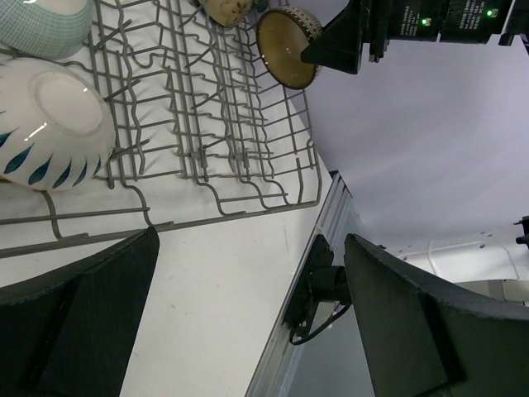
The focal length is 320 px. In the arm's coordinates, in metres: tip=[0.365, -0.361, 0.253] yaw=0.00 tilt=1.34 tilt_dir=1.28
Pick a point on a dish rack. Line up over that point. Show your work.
Dish rack: at (216, 145)
Where the gripper would land: (59, 269)
Offset right in the picture ≈ 0.168 m
Offset up in the picture ≈ 0.193 m
Picture right, in the arm's axes = (cos(yaw), sin(yaw)) = (cos(0.00), sin(0.00)) = (1.000, 0.000)
Picture up, in the arm's axes = (-sin(yaw), cos(yaw)) = (0.000, 1.000)
Move = offset right * picture right + offset up * picture up = 0.168 * (1.000, 0.000) + 0.193 * (0.000, 1.000) = (0.168, 0.193) m
New position = tip + move = (0.365, -0.361) + (0.168, 0.193) = (0.533, -0.168) m
Length of the move = sqrt(0.168^2 + 0.193^2) = 0.256 m
Already lined up (within 0.02 m)? 0.256 >= 0.02, so no
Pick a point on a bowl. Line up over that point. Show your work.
Bowl: at (58, 134)
Where the gripper would land: (59, 269)
Offset right in the picture ≈ -0.045 m
Offset up in the picture ≈ 0.092 m
Picture right, in the arm's axes = (cos(yaw), sin(yaw)) = (cos(0.00), sin(0.00)) = (1.000, 0.000)
Picture up, in the arm's axes = (-sin(yaw), cos(yaw)) = (0.000, 1.000)
Move = offset right * picture right + offset up * picture up = -0.045 * (1.000, 0.000) + 0.092 * (0.000, 1.000) = (-0.045, 0.092) m
New position = tip + move = (0.365, -0.361) + (-0.045, 0.092) = (0.320, -0.269) m
Length of the move = sqrt((-0.045)^2 + 0.092^2) = 0.102 m
Already lined up (within 0.02 m)? 0.102 >= 0.02, so no
